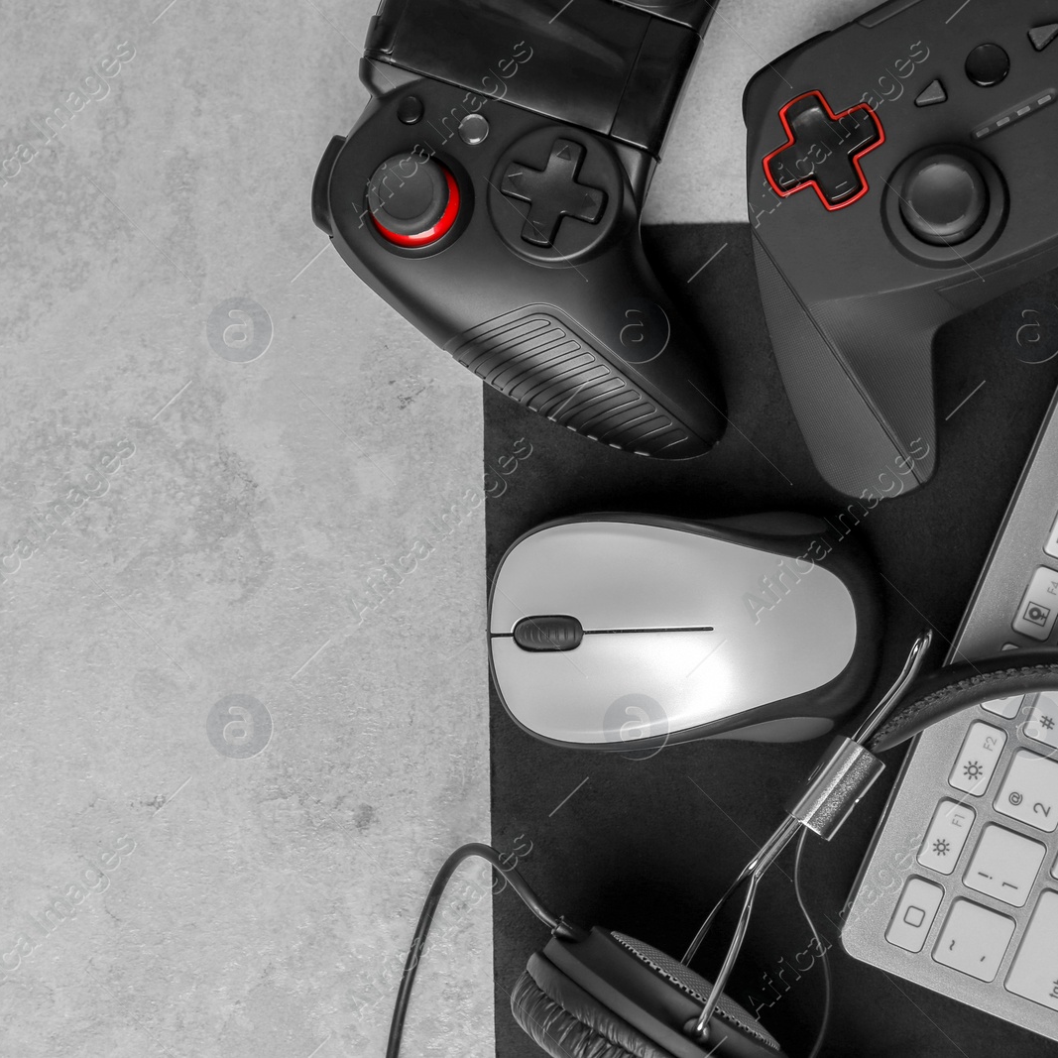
Prompt: I'm wondering how far the controller grip handle near [607, 362] is from the black analog thumbstick near [945, 198]. Tell me briefly.
Response: Straight line: 0.084 meters.

Prompt: Need depth of the black analog thumbstick near [945, 198] from the camera. Answer in a sentence.
Response: I'd estimate 0.302 meters.

Prompt: Give me the range from the camera to the controller grip handle near [607, 362]. Tell me briefly.
Response: Roughly 0.338 meters from the viewpoint.

Prompt: Give the depth of the directional pad near [823, 150] relative to the camera. Answer in a sentence.
Response: I'd say 0.310 meters.

Prompt: Compare the depth of the point at [975, 3] and the point at [255, 488]; which is closer to the camera? Tell me briefly.
Response: Going with the point at [975, 3].

